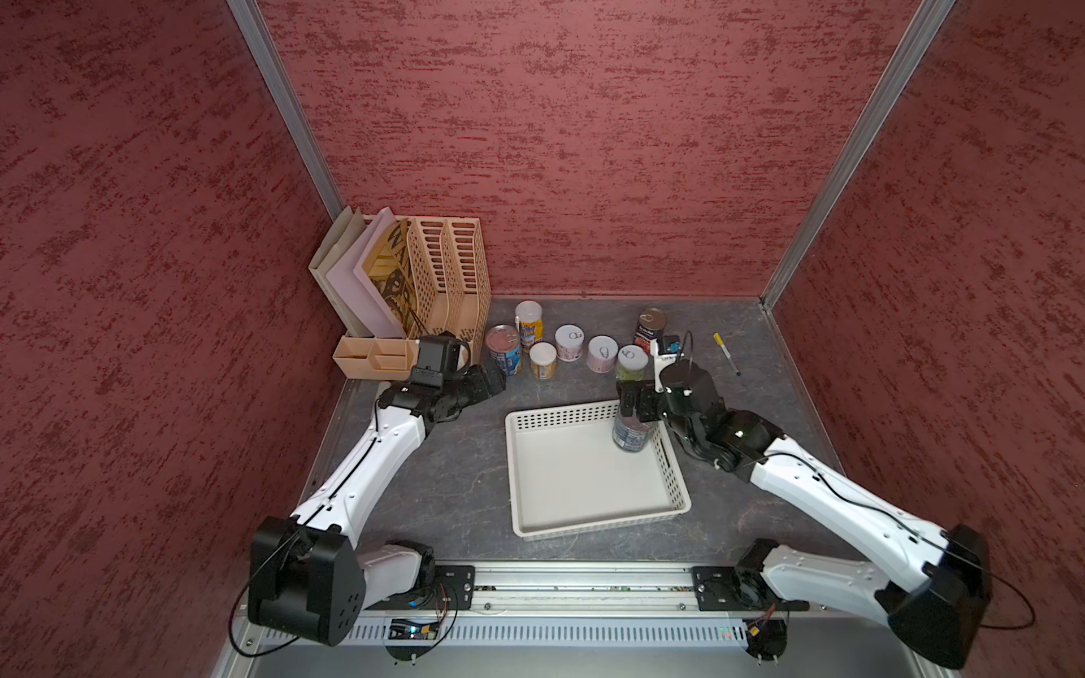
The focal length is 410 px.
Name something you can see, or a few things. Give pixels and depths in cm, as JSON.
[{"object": "white perforated plastic basket", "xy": [569, 473], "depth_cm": 90.1}, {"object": "yellow labelled tall can", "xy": [528, 313], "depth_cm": 101.3}, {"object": "aluminium front rail", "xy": [496, 589], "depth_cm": 76.8}, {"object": "brown patterned magazine", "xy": [388, 266], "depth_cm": 98.4}, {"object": "small yellow can white lid", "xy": [543, 355], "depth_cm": 101.3}]
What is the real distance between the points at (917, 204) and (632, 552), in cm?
85.1
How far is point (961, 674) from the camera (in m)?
0.683
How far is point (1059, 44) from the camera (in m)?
0.552
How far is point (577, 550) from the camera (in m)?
0.803
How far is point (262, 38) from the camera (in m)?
0.738
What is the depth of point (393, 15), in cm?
72.5
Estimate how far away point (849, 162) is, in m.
0.918
